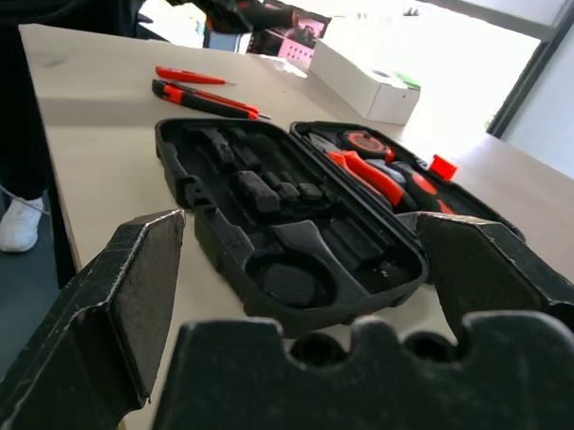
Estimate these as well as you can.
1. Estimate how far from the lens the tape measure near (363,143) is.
0.451 metres.
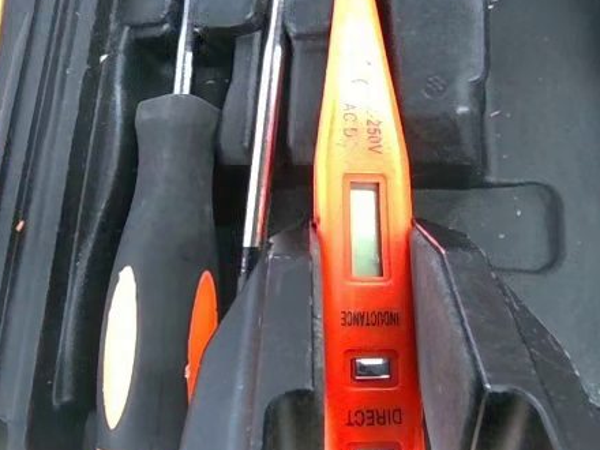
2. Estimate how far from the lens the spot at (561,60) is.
0.117 metres.
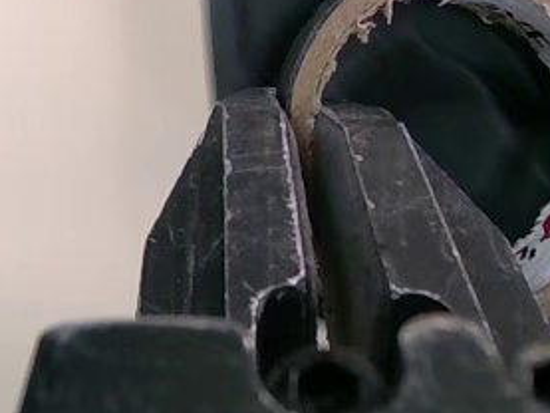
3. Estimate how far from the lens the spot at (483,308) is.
0.065 metres.
